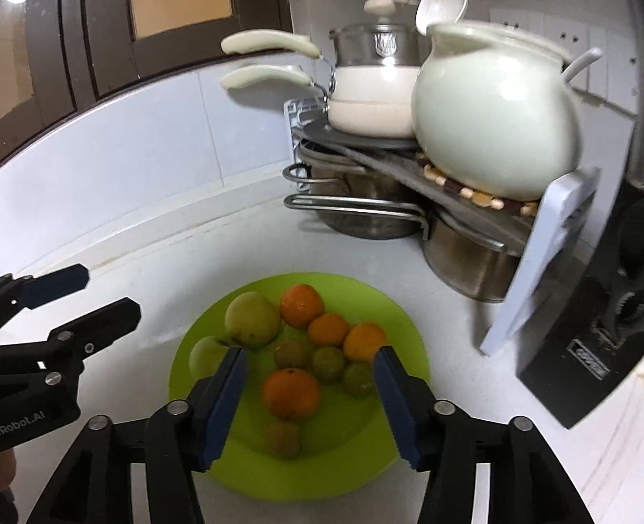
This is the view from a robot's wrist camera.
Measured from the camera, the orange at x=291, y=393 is 18.0 cm away.
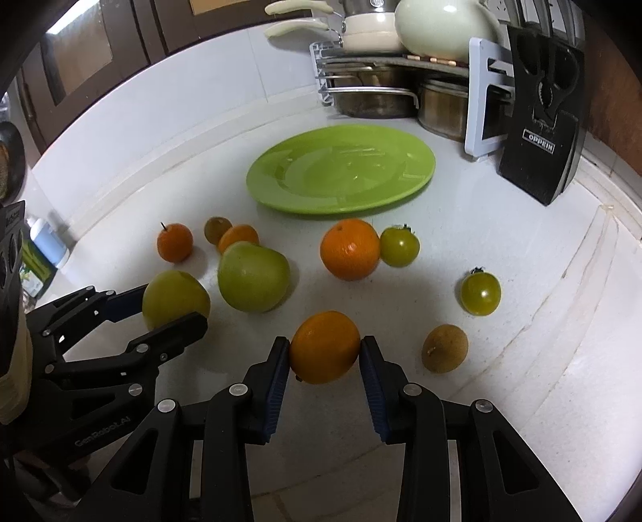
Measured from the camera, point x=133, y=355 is 8.6 cm away.
